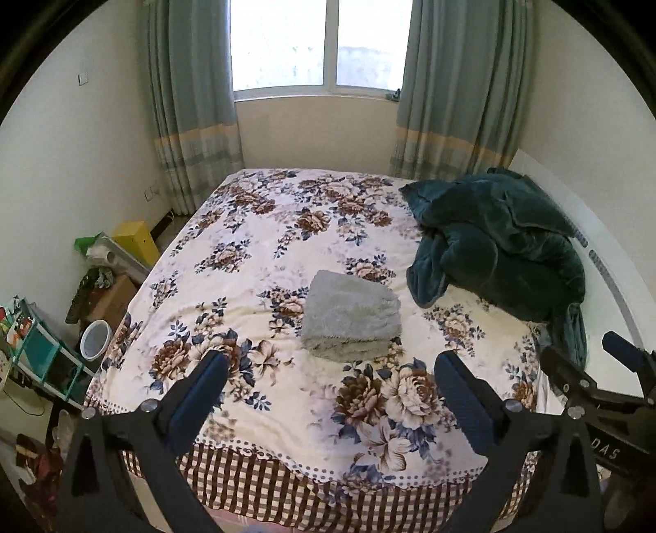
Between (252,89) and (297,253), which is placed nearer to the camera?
(297,253)

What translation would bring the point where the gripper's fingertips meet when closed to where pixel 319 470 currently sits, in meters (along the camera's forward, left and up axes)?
(0.306, 0.019, -0.384)

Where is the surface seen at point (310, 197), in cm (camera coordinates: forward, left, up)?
(126.1, 9.3, 44.3)

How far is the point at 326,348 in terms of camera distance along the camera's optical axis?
0.632m

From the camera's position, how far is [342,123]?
4.966 feet

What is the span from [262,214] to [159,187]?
1499 mm

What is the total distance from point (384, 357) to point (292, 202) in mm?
897

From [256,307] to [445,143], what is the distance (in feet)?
5.235

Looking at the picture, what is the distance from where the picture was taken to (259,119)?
156.1cm

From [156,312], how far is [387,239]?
0.945 m

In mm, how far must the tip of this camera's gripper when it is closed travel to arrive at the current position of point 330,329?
489

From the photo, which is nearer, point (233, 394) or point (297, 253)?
point (233, 394)

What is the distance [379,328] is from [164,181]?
2298 mm

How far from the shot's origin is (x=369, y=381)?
1.993 ft

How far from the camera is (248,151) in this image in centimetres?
176.2

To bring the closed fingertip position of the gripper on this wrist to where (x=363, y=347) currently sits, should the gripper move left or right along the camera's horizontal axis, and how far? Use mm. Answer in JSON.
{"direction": "right", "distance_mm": 96}

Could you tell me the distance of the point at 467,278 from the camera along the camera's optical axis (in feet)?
2.606

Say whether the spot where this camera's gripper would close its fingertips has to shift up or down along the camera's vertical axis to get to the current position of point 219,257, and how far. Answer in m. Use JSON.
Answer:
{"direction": "up", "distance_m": 0.130}

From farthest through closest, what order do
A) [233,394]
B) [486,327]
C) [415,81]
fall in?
[415,81], [486,327], [233,394]

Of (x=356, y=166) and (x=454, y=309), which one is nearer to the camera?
(x=454, y=309)

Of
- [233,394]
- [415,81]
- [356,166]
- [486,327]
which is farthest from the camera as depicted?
[356,166]

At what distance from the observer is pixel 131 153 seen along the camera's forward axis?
1.304 meters

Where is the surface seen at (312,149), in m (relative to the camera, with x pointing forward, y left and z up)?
(1.692, 0.121, 0.995)

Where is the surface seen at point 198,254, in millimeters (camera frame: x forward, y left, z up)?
(913, 526, 108)

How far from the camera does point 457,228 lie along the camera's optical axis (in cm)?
80.6

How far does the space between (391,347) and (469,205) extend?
23.01 inches

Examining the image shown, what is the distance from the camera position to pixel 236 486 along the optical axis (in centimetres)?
38.3
